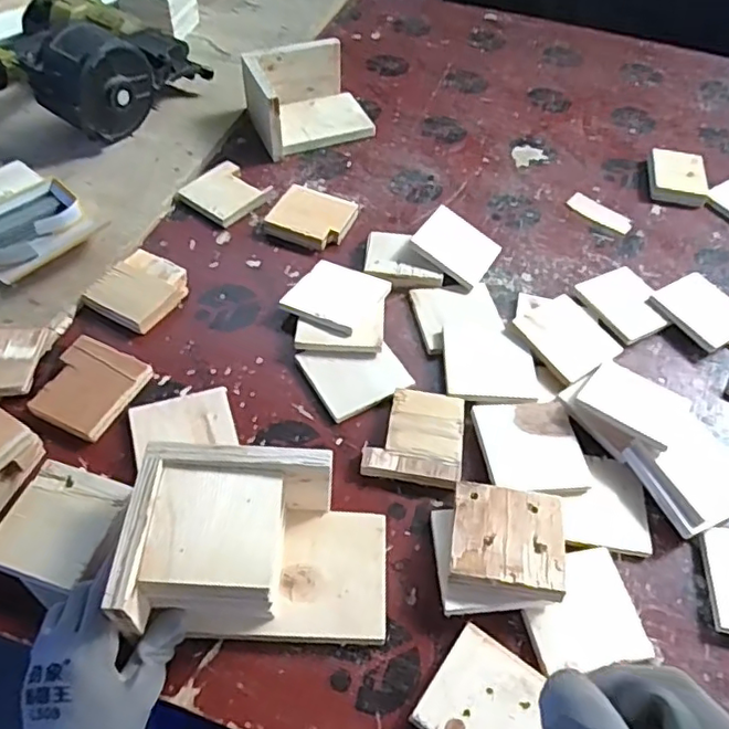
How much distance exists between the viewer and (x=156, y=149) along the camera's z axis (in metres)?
0.839

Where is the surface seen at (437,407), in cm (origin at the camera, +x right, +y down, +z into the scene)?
(7.0, 4.1, 60.9)

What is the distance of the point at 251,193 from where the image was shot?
2.592 ft

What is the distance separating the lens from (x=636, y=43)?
3.505 feet

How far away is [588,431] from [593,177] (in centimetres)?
41.5

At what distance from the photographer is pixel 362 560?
1.706 feet

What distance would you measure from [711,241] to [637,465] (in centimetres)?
38.1

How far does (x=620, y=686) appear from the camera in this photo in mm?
273

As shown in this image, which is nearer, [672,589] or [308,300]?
[672,589]

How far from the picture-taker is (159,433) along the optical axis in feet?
1.874

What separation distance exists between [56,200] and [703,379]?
2.464 ft

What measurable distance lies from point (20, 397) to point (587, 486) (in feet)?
1.754

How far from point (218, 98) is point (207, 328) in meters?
0.418

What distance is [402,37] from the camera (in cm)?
106.1

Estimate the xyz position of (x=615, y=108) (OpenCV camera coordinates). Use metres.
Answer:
(0.378, -0.384, 0.954)

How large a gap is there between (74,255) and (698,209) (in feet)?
2.546

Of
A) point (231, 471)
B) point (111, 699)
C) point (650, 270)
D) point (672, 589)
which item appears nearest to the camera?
point (111, 699)

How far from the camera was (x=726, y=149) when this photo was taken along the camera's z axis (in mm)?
907

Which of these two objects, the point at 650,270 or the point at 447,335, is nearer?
the point at 447,335

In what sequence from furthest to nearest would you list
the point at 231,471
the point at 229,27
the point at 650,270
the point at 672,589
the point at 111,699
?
the point at 229,27
the point at 650,270
the point at 672,589
the point at 231,471
the point at 111,699

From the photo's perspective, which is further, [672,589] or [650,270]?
[650,270]

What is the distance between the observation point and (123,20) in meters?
0.888

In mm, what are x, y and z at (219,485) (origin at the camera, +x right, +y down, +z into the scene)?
(-108, 90, 473)
